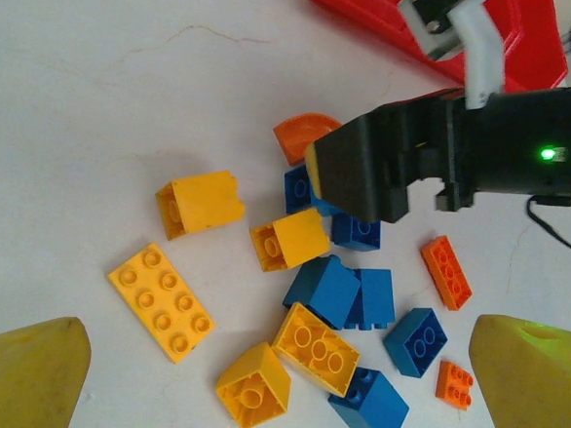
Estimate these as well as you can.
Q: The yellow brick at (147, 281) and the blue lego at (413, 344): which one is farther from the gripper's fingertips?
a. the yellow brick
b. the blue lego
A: b.
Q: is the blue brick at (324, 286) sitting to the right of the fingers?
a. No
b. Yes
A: b.
